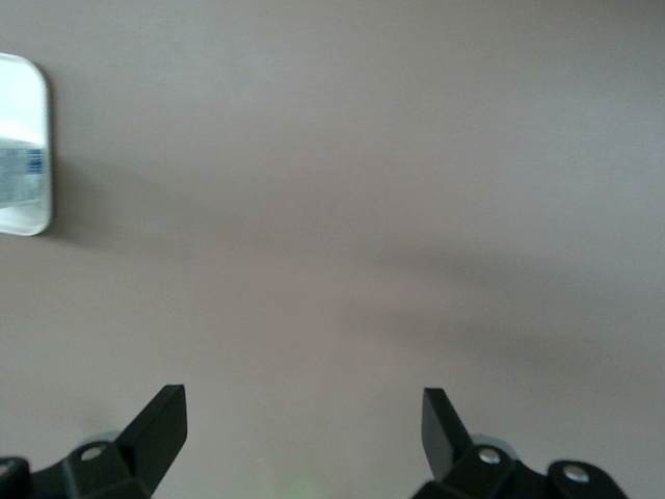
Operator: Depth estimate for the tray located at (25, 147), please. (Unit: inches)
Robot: Roughly 19.3 in
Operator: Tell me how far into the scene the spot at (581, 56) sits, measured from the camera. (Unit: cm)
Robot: Roughly 45.2 cm
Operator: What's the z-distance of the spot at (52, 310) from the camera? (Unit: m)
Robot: Roughly 0.568 m
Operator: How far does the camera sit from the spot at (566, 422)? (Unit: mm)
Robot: Roughly 577 mm
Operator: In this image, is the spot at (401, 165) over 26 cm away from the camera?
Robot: Yes
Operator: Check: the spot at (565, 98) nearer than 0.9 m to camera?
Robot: Yes
